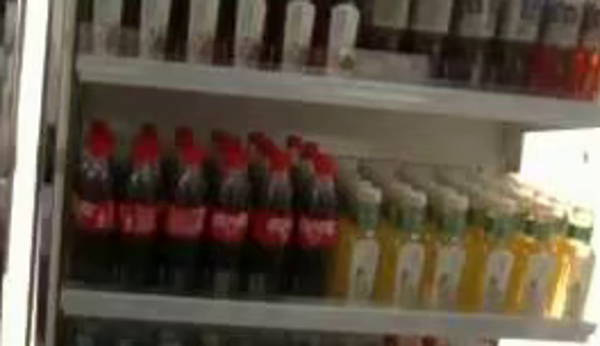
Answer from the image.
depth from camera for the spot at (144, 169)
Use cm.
About 114.7 cm.
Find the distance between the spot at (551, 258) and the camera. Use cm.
129.6 cm.
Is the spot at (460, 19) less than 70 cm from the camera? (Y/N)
N
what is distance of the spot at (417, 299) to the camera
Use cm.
126.5 cm.
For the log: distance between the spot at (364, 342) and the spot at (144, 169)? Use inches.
Roughly 23.2 in.
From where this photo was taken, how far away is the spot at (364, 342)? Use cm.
Its depth is about 147.4 cm.
